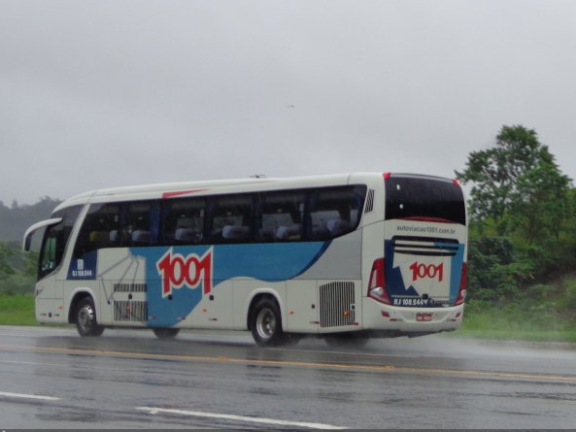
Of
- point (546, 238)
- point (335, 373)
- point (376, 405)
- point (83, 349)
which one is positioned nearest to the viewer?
point (376, 405)

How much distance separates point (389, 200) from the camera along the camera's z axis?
20919 mm

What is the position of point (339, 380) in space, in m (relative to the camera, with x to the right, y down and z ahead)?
(0.61, 1.96, 13.93)

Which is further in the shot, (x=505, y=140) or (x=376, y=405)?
(x=505, y=140)

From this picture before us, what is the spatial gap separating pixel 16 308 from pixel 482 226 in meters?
18.9

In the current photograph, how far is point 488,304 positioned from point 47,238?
549 inches

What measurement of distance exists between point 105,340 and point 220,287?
320 cm

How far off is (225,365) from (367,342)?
7.96 meters

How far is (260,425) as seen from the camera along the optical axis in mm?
9789

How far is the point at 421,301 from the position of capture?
21494 mm

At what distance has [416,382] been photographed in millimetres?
13401

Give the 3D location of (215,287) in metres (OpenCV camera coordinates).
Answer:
(-1.48, 1.46, 23.70)

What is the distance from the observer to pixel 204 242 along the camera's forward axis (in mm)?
23910

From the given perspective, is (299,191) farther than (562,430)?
Yes

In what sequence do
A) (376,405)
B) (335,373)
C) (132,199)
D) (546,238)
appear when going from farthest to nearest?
(546,238), (132,199), (335,373), (376,405)

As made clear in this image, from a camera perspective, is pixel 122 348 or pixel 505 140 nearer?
pixel 122 348

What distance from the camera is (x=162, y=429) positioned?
31.6 ft

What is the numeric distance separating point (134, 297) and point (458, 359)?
9.66 meters

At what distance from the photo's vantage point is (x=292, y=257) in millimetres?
22014

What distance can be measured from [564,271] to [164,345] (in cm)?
2312

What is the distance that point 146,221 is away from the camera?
82.9 feet

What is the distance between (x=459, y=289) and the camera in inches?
874

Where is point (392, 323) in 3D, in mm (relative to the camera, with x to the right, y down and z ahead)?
(1876, 1928, 20927)
